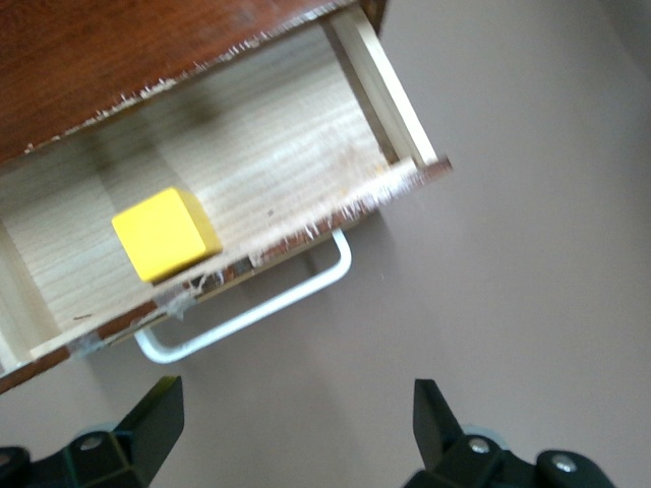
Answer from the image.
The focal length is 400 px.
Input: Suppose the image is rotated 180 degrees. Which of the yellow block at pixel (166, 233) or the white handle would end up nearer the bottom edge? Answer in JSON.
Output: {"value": "the yellow block"}
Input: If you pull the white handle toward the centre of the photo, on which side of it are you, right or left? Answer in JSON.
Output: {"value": "right"}
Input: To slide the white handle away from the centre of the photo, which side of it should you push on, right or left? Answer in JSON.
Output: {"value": "right"}
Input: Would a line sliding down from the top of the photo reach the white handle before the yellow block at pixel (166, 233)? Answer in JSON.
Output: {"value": "no"}
